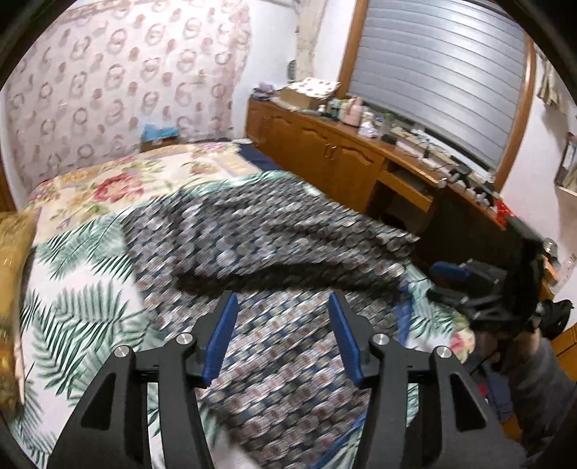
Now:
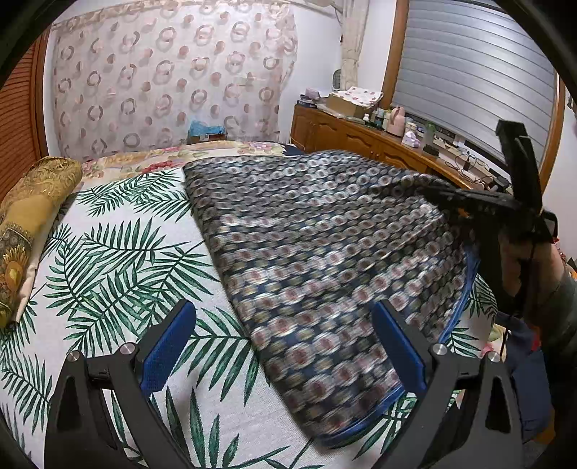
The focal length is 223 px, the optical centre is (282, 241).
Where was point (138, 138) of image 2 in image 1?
[92, 148]
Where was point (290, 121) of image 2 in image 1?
[244, 115]
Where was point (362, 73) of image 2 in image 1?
[318, 63]
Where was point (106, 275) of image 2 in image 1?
[86, 351]
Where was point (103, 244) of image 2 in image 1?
[73, 314]
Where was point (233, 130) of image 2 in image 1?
[186, 130]
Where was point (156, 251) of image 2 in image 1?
[123, 321]
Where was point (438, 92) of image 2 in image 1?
[397, 80]
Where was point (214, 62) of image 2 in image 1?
[165, 61]
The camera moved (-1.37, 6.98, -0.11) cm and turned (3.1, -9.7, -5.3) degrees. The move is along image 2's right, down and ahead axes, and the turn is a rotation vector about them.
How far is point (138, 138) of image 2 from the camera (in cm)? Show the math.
In image 1: (92, 148)
Lens distortion: too large to triangulate
Estimated depth ≈ 142.8 cm
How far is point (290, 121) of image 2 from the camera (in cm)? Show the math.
In image 1: (244, 115)
Lens distortion: too large to triangulate
Estimated depth ≈ 197.4 cm
